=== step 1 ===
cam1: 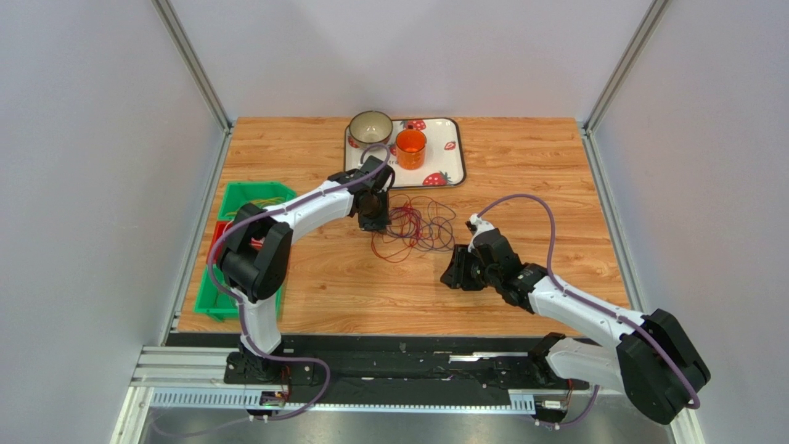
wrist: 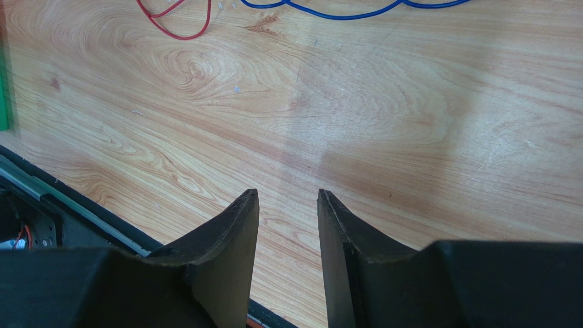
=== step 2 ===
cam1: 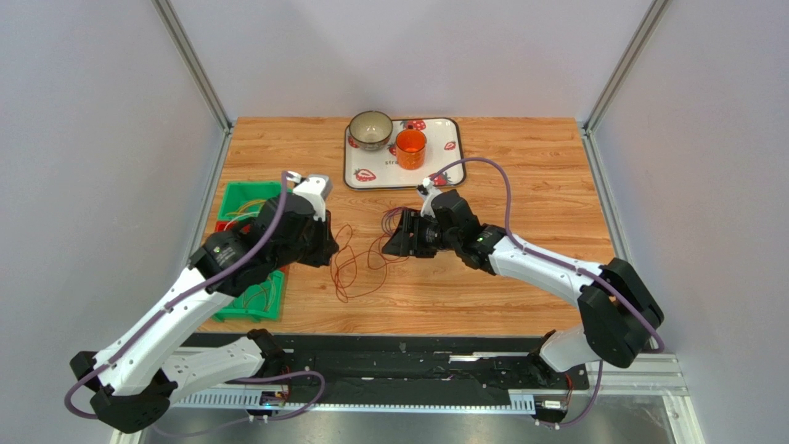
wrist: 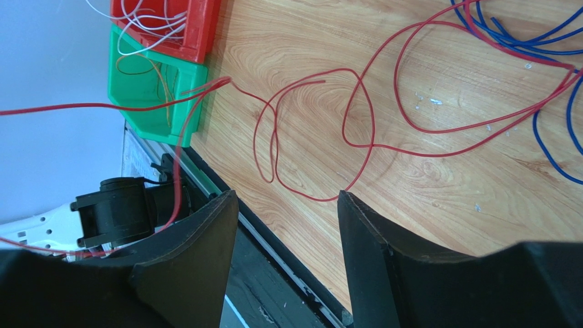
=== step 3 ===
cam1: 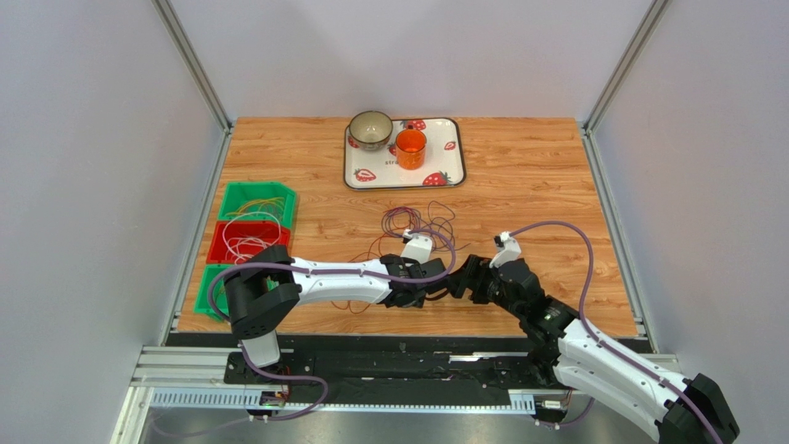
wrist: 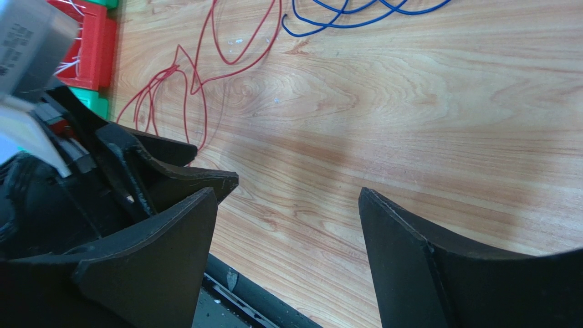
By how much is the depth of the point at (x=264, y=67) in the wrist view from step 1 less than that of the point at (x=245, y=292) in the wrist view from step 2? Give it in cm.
22 cm.
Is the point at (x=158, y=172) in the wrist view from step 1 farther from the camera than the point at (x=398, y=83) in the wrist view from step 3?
Yep.
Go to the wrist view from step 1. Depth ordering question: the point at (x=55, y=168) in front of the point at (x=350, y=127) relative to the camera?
Nope.
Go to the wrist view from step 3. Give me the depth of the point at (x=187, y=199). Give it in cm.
12 cm.
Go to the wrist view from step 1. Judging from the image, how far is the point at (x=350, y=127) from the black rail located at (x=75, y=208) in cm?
36 cm.
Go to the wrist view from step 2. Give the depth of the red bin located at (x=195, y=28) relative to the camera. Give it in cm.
35 cm.
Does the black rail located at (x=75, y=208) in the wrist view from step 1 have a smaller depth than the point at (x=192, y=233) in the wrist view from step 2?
Nope.
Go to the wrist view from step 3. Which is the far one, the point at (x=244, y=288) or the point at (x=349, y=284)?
The point at (x=244, y=288).
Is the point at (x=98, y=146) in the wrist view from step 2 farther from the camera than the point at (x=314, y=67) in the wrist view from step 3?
Yep.
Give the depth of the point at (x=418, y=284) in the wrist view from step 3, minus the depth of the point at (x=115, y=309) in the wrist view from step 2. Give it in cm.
3 cm.
